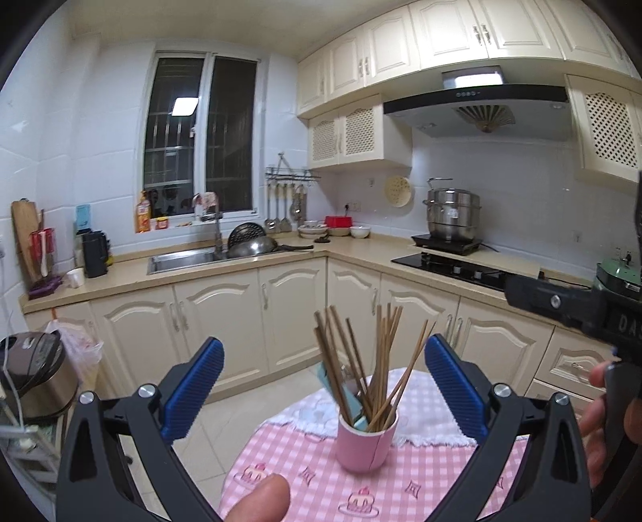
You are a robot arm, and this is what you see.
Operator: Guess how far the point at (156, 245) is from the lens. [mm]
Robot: 1320
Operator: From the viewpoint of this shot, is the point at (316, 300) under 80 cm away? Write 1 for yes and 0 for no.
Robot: 0
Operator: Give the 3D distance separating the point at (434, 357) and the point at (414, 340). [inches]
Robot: 41.1
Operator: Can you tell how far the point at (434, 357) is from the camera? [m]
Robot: 0.104
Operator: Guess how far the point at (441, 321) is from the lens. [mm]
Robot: 919
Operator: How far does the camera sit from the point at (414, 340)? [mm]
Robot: 1041
